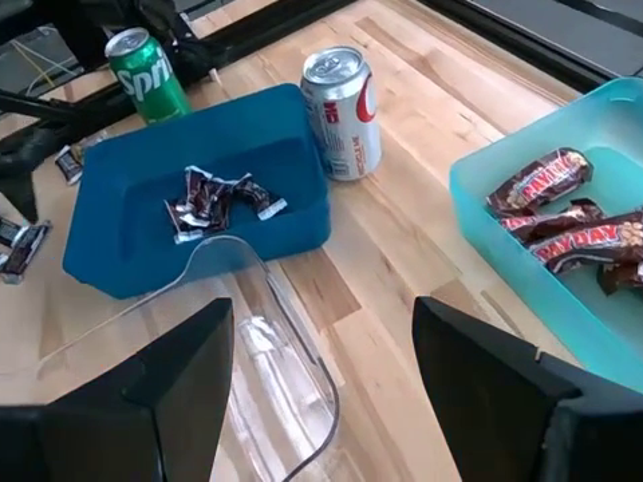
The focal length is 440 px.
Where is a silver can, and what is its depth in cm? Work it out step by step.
Pixel: (340, 113)
Edge pixels: (326, 48), (365, 175)
Size in pixels = √((365 - 326)² + (175 - 48)²) = 133 px
Real size ≈ 12.6 cm
Depth = focal length · real size / size in pixels = 440 · 12.6 / 133 = 41.7 cm
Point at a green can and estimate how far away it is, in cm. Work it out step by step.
Pixel: (149, 74)
Edge pixels: (124, 87), (170, 64)
Size in pixels = √((170 - 124)² + (87 - 64)²) = 51 px
Real size ≈ 6.1 cm
Depth = focal length · real size / size in pixels = 440 · 6.1 / 51 = 52.6 cm
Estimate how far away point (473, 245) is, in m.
0.378
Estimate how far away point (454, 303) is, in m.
0.357
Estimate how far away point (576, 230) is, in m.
0.317
